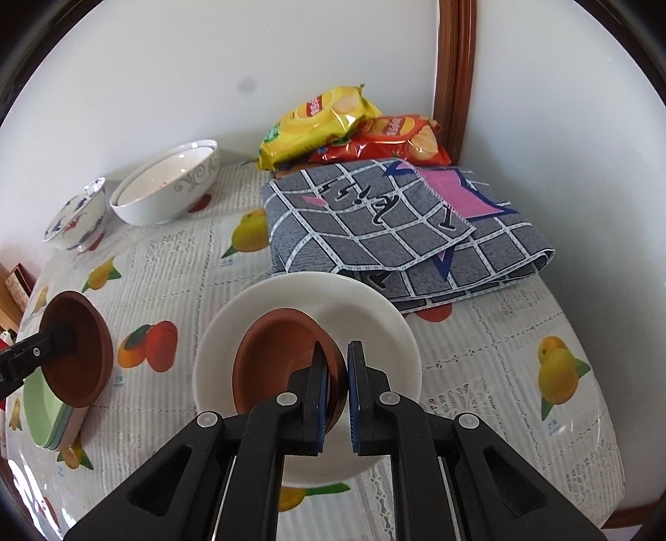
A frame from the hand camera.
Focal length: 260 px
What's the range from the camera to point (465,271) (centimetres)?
Estimated at 20.4 cm.

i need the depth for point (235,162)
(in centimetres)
It's about 42.8 cm away.

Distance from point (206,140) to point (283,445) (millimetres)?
approx 450 mm

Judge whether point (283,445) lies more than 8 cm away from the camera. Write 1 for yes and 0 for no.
0

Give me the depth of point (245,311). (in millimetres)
Maybe 151 mm.

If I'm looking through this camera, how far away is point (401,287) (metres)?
The camera is 0.198 m from point (401,287).

